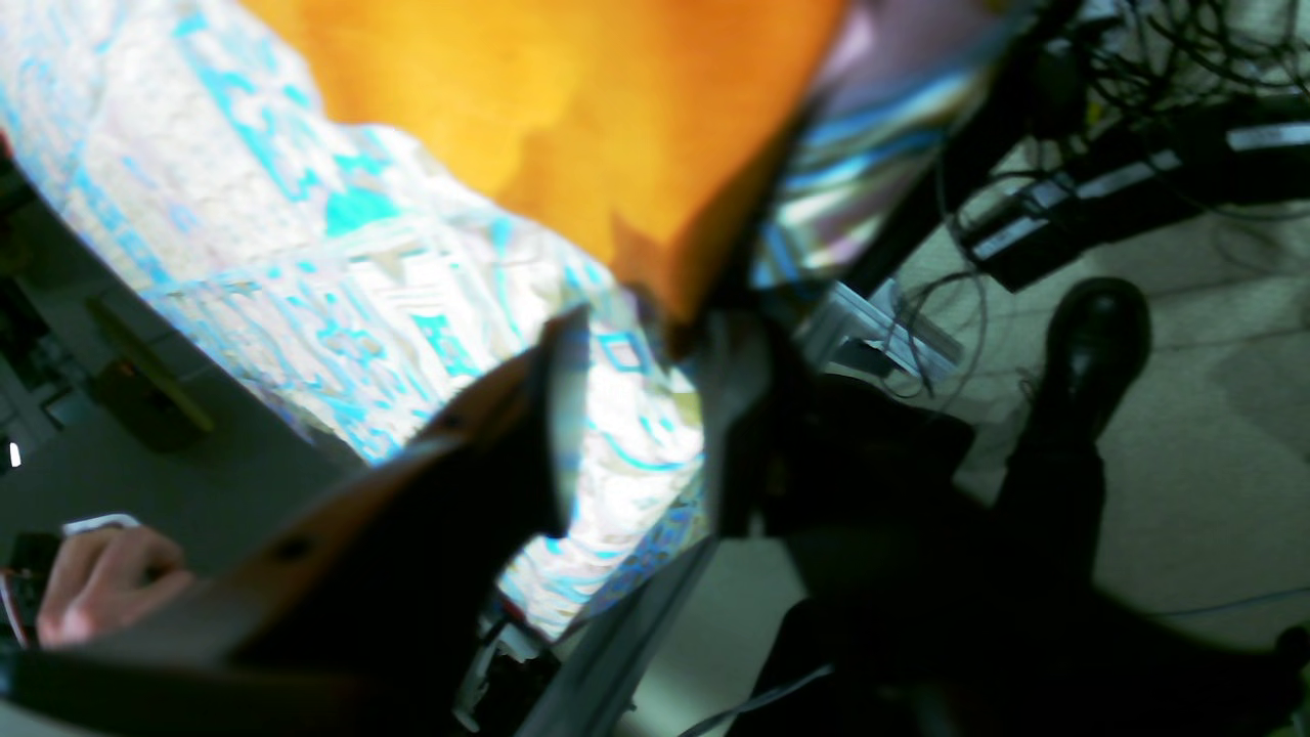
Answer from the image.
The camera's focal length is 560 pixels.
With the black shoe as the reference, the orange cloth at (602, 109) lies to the left in the picture.
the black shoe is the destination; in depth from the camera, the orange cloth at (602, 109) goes farther
